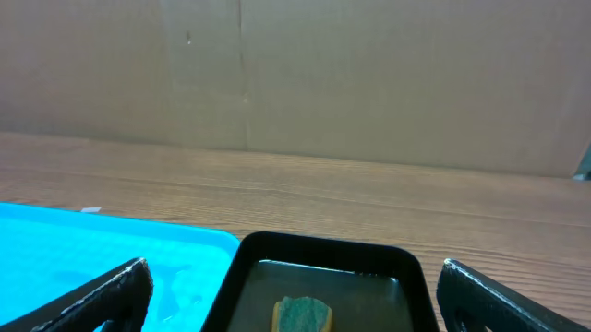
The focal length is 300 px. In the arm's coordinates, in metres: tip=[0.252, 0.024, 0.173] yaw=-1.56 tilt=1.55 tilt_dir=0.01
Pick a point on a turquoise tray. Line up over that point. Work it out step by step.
Turquoise tray: at (62, 245)
Spot straight below the gripper: below the picture
Gap right in the picture ≈ -0.282 m
Gap up in the picture ≈ 0.214 m
Picture right, in the arm's axes = (cos(yaw), sin(yaw)) = (cos(-1.56), sin(-1.56)) = (0.011, -1.000)
Picture up, in the arm's axes = (-sin(yaw), cos(yaw)) = (1.000, 0.011)
Move = gap right · picture right + gap up · picture up = -0.282 · (0.011, -1.000) + 0.214 · (1.000, 0.011) = (0.211, 0.284) m
New position = tip + move = (0.252, 0.024) + (0.211, 0.284) = (0.463, 0.308) m
Length of the move = √(0.211² + 0.284²) = 0.354 m
Lined up to begin with (within 0.02 m)? 0.354 ≥ 0.02, so no
